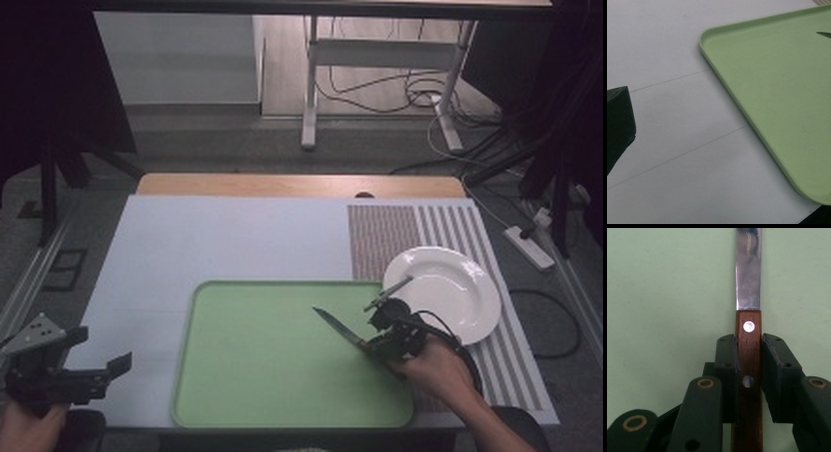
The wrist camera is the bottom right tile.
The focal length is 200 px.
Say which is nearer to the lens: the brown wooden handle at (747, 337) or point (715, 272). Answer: brown wooden handle at (747, 337)
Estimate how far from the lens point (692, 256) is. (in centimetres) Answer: 13
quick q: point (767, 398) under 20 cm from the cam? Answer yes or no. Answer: Yes
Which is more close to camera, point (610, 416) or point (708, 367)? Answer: point (708, 367)
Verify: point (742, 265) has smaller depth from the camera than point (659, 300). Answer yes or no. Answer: Yes
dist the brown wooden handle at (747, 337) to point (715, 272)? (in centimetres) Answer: 5
